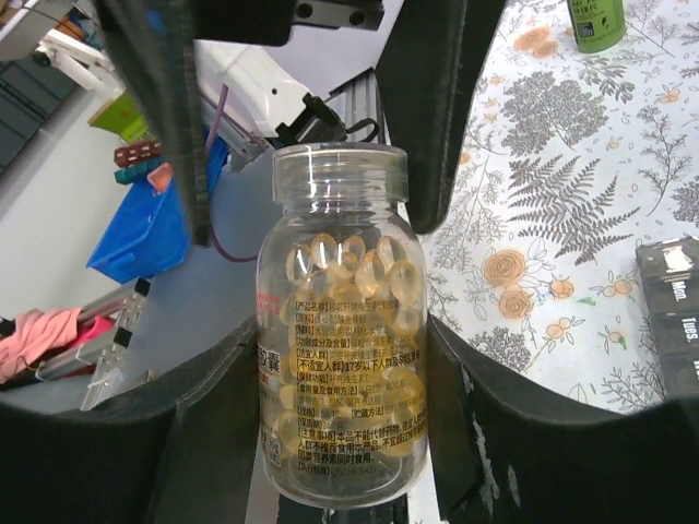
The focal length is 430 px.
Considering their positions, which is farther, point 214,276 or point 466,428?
point 214,276

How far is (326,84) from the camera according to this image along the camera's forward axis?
2.628 feet

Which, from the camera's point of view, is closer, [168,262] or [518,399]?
[518,399]

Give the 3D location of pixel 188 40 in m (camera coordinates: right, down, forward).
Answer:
(-0.036, -0.050, 0.094)

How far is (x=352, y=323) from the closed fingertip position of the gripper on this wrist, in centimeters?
4.2

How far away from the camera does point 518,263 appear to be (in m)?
0.392

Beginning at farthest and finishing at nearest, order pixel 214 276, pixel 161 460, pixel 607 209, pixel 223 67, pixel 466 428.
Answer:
pixel 214 276
pixel 223 67
pixel 607 209
pixel 466 428
pixel 161 460

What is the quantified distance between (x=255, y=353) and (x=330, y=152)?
58mm

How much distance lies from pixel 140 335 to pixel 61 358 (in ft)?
0.726

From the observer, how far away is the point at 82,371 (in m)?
0.801

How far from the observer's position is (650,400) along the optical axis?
280 millimetres

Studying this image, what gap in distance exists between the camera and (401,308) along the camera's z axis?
113 millimetres

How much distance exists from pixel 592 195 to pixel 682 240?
0.099 metres

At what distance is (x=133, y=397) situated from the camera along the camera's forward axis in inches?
3.01

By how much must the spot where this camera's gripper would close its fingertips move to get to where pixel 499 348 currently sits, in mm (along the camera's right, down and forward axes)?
(127, 49, 209)

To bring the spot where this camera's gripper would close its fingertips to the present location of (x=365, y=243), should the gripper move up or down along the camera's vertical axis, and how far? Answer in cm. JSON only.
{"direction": "up", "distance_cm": 2.5}

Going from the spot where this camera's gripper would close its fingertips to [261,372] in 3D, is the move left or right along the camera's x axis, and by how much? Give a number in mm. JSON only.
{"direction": "left", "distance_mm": 23}

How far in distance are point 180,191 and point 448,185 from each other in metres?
0.074

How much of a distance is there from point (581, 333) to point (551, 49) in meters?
0.391

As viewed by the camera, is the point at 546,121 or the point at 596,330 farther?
the point at 546,121

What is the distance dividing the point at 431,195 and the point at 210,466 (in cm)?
9.1

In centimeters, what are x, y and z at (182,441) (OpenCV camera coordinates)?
(-2.7, 2.8, 6.9)

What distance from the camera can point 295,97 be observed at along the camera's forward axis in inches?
19.11

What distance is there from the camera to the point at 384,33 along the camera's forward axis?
72.9cm

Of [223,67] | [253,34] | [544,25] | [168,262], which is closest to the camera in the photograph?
[253,34]

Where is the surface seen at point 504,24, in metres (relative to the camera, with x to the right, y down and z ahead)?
(0.226, -0.356, 0.624)

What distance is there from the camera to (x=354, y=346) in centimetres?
10.7
